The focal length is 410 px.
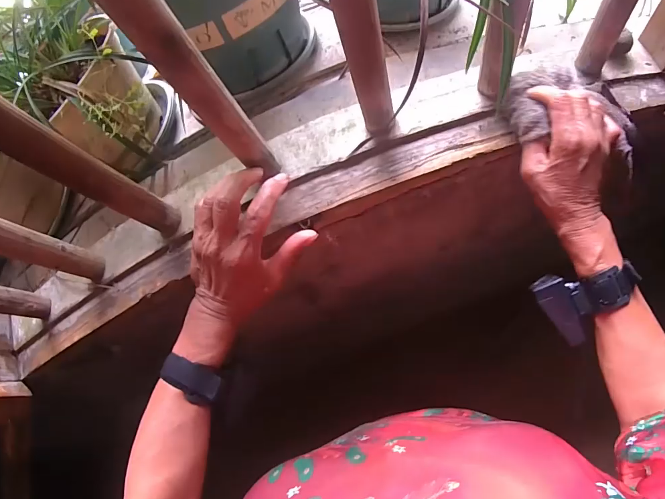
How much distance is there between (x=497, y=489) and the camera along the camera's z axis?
0.187 metres

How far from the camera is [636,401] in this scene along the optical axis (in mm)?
270

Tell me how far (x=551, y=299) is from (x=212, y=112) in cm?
31.8

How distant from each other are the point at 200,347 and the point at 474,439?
248 millimetres

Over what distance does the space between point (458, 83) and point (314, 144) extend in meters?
0.150

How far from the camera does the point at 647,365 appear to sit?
26.6cm

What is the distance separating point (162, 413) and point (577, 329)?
1.273ft

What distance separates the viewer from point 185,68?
229mm

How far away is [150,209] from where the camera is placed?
358mm

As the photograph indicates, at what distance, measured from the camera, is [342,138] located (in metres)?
0.379

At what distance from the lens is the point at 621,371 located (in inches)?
11.18

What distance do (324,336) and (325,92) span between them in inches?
17.48

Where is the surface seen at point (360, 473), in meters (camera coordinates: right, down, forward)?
(0.012, 0.140, 0.234)

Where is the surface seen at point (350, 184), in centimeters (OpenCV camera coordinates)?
(1.5, -5.9, 37.2)

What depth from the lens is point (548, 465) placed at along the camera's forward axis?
196 millimetres

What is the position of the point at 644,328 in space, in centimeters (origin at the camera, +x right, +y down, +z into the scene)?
(26.7, 6.2, 27.7)

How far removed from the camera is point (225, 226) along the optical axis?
1.073 feet
